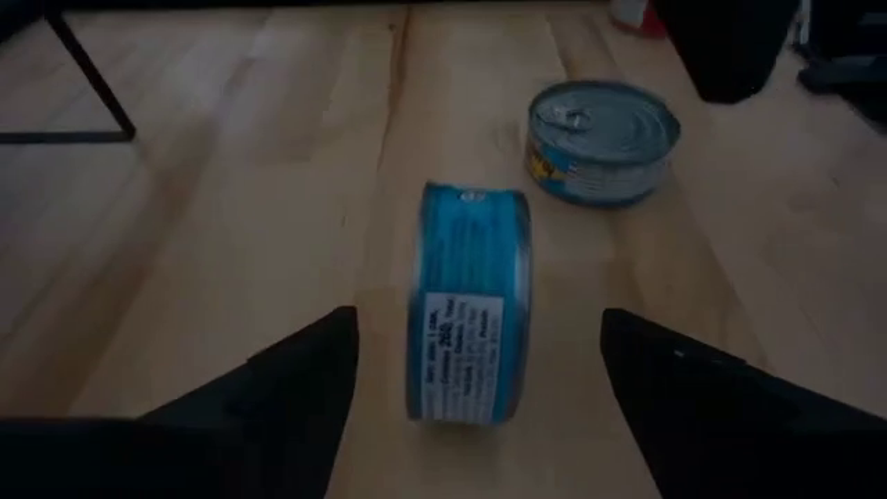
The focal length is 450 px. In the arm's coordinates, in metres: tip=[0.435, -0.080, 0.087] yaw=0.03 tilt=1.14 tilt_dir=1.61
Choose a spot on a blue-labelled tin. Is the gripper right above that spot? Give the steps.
Blue-labelled tin: pixel (469, 297)
Spot straight below the gripper: (482, 396)
Offset right in the picture ≈ -0.004 m
Offset up in the picture ≈ 0.017 m
Picture right, in the arm's axes = (cos(yaw), sin(yaw)) = (cos(0.03), sin(0.03)) = (1.000, 0.030)
Picture up, in the arm's axes = (-sin(yaw), cos(yaw)) = (-0.030, 1.000)
Move = offset right × picture right + offset up × picture up = -0.004 × (1.000, 0.030) + 0.017 × (-0.030, 1.000) = (-0.005, 0.017) m
New position = tip + move = (0.435, -0.080) + (-0.005, 0.017) = (0.430, -0.063) m
Length of the move = √((-0.005)² + 0.017²) = 0.018 m
Lined up (within 0.02 m)? 0.018 < 0.02, so yes
